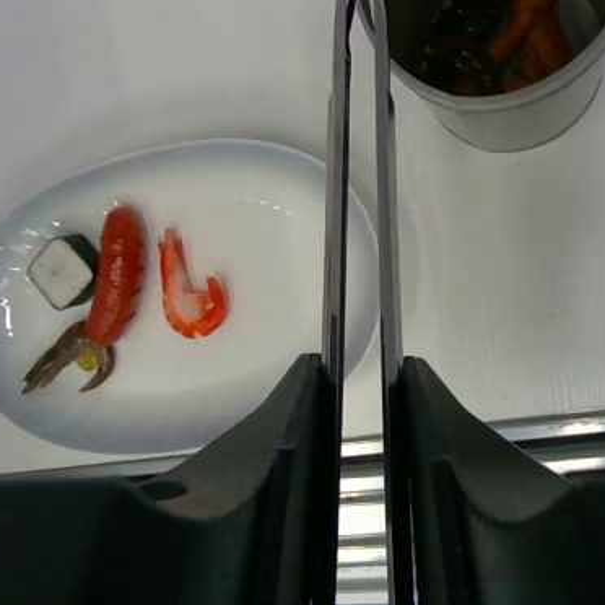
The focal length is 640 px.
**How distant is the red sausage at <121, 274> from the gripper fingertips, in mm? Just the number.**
318

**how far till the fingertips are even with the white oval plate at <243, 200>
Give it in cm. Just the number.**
23.0

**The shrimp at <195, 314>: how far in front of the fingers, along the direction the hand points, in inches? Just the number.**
7.1

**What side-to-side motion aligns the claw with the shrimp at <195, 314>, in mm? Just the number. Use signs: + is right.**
-114

